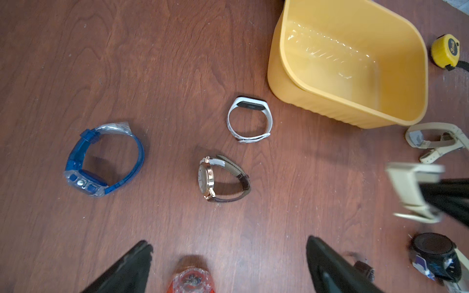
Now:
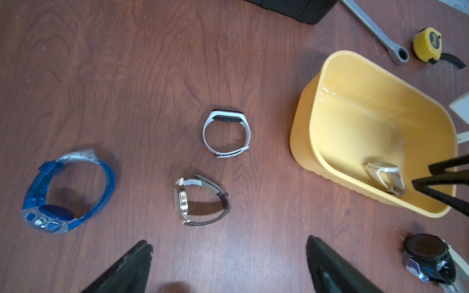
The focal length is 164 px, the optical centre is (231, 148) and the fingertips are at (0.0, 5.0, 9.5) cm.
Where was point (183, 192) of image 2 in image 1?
[209, 169]
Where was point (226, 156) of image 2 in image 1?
[248, 141]
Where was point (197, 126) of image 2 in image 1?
[222, 111]
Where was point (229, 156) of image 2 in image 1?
[250, 141]
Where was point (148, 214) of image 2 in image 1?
[173, 190]
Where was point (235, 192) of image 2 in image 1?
[254, 176]
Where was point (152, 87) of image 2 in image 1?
[182, 71]
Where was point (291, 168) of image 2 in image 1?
[307, 159]
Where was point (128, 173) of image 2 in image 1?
[156, 149]
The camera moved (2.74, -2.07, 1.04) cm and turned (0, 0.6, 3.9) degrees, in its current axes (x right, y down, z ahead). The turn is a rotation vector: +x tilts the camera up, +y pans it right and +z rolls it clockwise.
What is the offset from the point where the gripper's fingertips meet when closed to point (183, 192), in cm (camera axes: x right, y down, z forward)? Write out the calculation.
Same point in image 1: (209, 169)
Lens distortion: small
Corrected for the turn = (209, 169) rotated by (0, -0.6, -3.9) degrees = (209, 171)
Shift in x = 209 - 183 = 26 px
Pixels from centre = 209 - 231 = -22 px
Depth = (focal length × move right - pixels from centre × move ahead) / shift = (164 × 2.74 - (-22) × 1.04) / 26 = (449.36 - (-22.88)) / 26 = 472.24 / 26 = 18.2 cm
Right of the camera ≈ -5.4 cm
Down from the camera ≈ 4.5 cm
From the fingertips = (right, down, depth) - fingertips = (-5.4, 4.5, 18.2) - (0.0, 5.0, 9.5) = (-5.4, -0.5, 8.7) cm
If I closed now, would that point be between the fingertips? no
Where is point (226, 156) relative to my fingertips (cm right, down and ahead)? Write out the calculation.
Same point in image 1: (248, 141)
Lens distortion: small
Corrected for the turn = (248, 141) rotated by (0, -0.6, -3.9) degrees = (246, 140)
Shift in x = 246 - 226 = 20 px
Pixels from centre = 246 - 231 = 15 px
Depth = (focal length × move right - pixels from centre × move ahead) / shift = (164 × 2.74 - 15 × 1.04) / 20 = (449.36 - 15.6) / 20 = 433.76 / 20 = 21.7 cm
Right of the camera ≈ -0.7 cm
Down from the camera ≈ 0.9 cm
From the fingertips = (right, down, depth) - fingertips = (-0.7, 0.9, 21.7) - (0.0, 5.0, 9.5) = (-0.7, -4.1, 12.2) cm
If I closed now, would that point be between the fingertips? no
